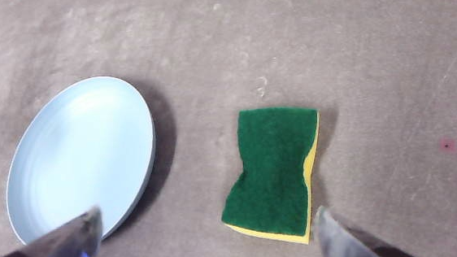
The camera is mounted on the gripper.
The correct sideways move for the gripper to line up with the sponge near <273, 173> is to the right.
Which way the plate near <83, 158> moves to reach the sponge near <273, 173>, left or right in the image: right.
